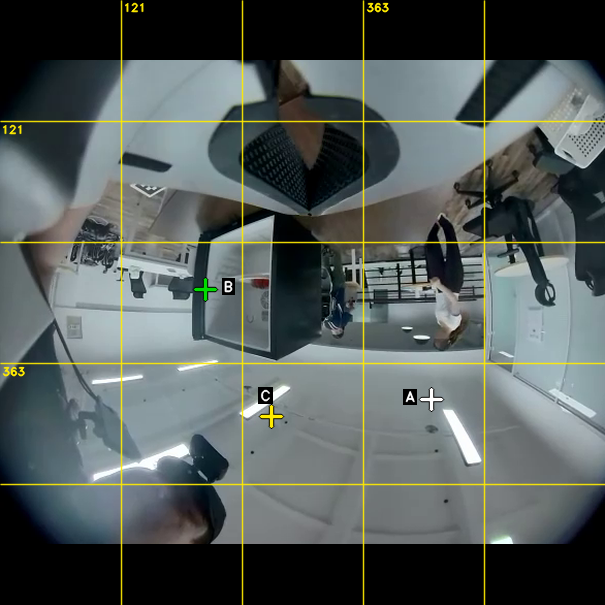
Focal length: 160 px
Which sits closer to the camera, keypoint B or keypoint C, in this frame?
keypoint B
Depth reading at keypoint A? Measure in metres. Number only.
2.60
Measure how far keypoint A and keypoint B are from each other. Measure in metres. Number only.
4.47
